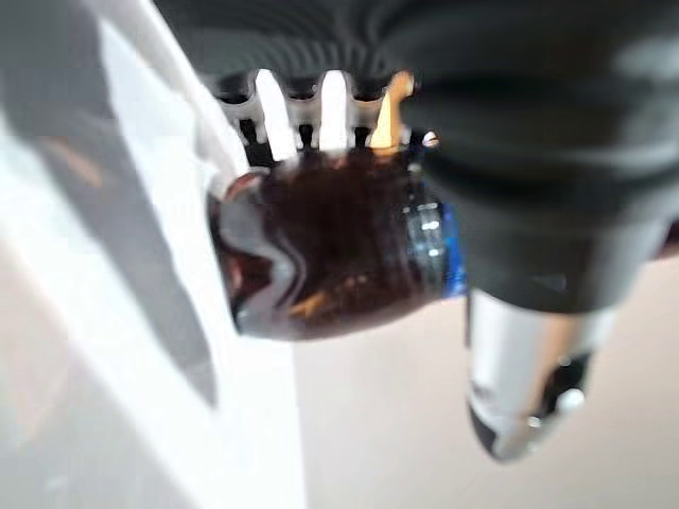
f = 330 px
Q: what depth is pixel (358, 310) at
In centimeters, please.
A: Its depth is about 13.7 cm.
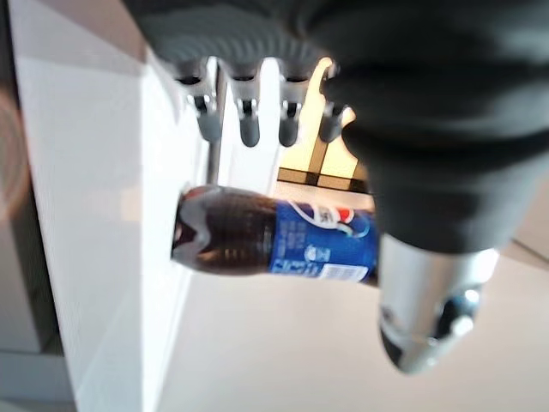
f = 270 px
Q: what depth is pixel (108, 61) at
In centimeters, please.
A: Its depth is about 9.3 cm.
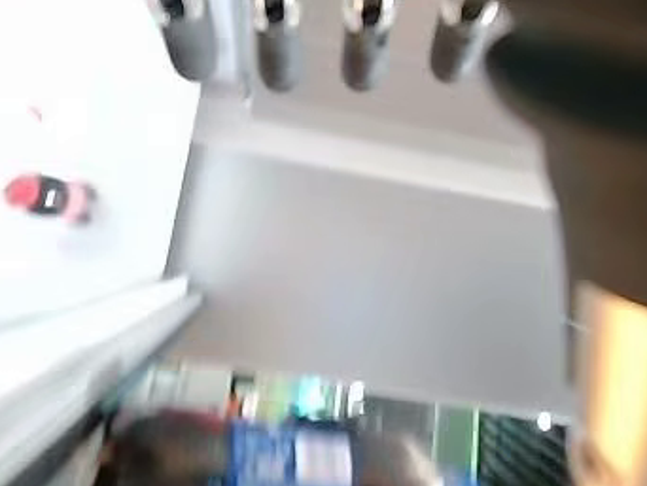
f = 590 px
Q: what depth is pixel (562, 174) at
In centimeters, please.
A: Its depth is about 8.2 cm.
